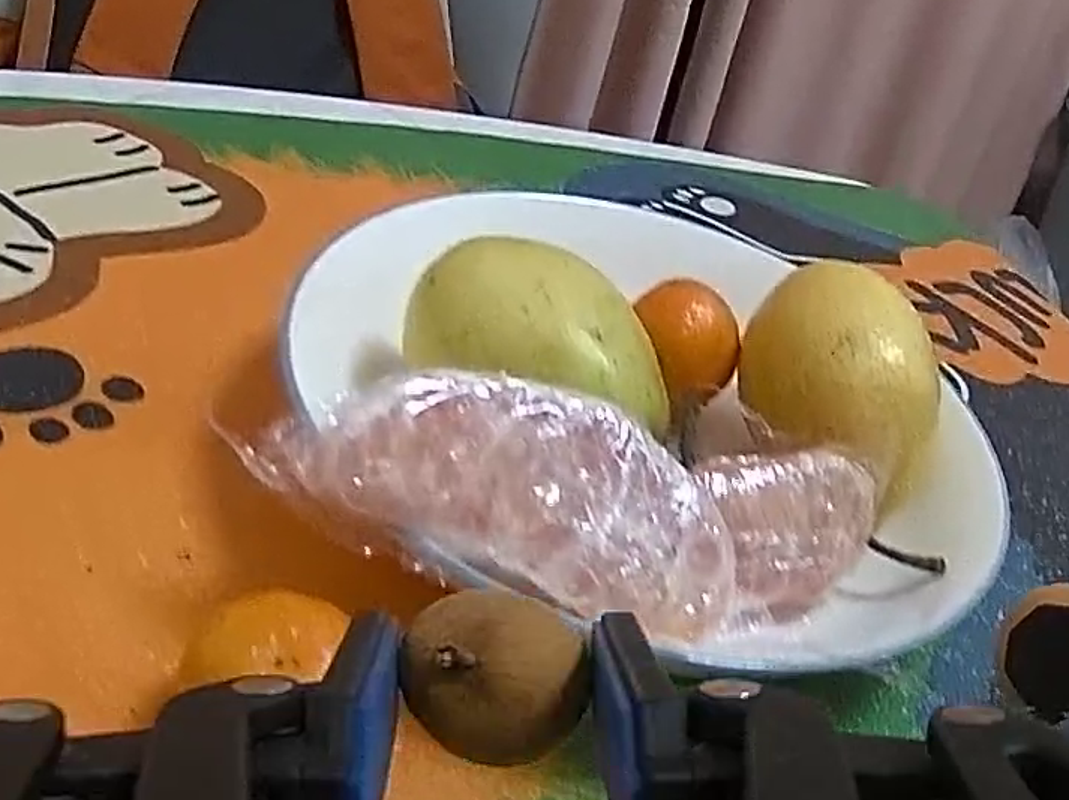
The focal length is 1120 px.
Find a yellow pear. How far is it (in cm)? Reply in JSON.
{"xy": [843, 366], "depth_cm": 29.2}
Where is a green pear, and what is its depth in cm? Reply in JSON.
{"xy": [535, 316], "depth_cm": 27.0}
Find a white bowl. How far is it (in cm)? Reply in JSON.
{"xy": [970, 561], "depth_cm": 26.9}
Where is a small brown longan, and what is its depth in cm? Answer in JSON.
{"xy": [498, 673], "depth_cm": 13.4}
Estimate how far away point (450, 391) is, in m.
0.233
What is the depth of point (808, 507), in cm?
27.1
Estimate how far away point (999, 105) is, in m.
1.891
